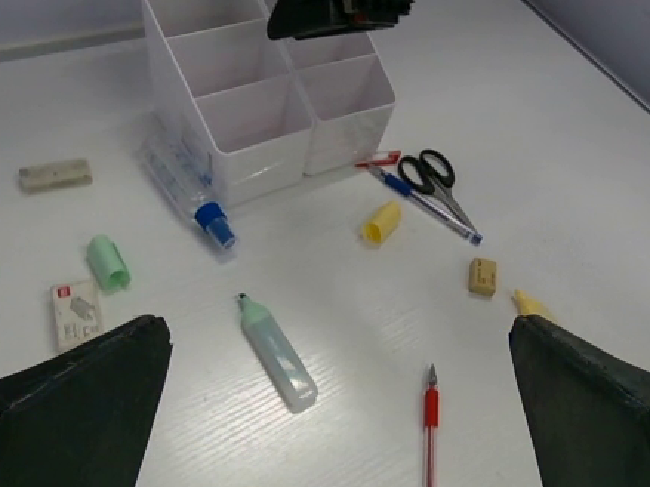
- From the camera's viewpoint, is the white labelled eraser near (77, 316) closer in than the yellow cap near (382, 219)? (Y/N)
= Y
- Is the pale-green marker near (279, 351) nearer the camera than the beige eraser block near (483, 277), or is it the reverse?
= pale-green marker
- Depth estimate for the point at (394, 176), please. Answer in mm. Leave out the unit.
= 581
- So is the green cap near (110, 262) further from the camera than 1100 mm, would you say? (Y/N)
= N
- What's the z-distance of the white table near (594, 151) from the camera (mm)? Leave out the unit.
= 675
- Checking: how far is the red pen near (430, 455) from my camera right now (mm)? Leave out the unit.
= 421
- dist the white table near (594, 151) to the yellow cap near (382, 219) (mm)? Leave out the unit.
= 318
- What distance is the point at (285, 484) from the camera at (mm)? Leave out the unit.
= 395
